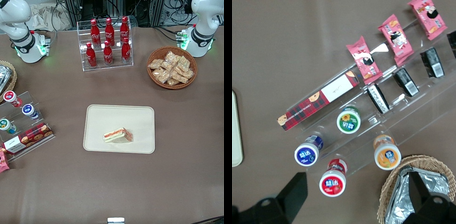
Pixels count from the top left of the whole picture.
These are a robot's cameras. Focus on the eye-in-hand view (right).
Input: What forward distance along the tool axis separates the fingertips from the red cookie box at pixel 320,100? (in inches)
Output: around 12.5 in
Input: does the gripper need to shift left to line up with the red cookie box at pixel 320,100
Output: yes
